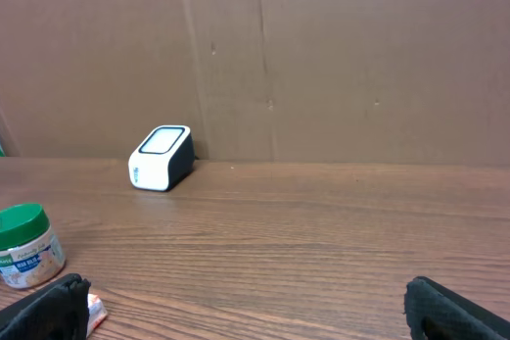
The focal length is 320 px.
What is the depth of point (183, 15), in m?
0.58
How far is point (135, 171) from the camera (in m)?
0.58
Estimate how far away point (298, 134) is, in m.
0.62
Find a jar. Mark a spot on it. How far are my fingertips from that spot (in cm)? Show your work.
Where the fingertips would meet: at (254, 291), depth: about 9.5 cm
Jar: at (17, 234), depth: about 35.1 cm
Forward = object depth - fingertip depth = 35.1 - 9.5 = 25.6 cm
Right of the fingertips: about -26.5 cm
Down from the fingertips: about 3.2 cm
Total distance = sqrt(forward^2 + right^2 + down^2) = sqrt(25.6^2 + (-26.5)^2 + 3.2^2) = 37.0 cm
